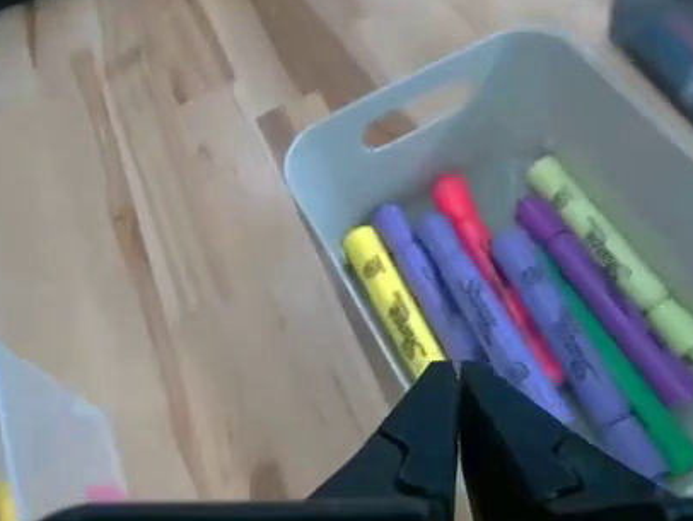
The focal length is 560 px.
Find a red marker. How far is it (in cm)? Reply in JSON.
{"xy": [453, 195], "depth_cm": 28.5}
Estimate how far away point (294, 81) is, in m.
0.369
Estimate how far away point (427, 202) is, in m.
0.299
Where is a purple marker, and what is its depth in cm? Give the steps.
Position in the image: (536, 216)
Edge pixels: (521, 200), (688, 401)
Span in pixels = sqrt((688 - 521)^2 + (401 - 200)^2) = 261 px
Actual span: about 12.0 cm
Depth = focal length * actual span / span in pixels = 560 * 12.0 / 261 = 25.7 cm
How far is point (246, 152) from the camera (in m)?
0.345
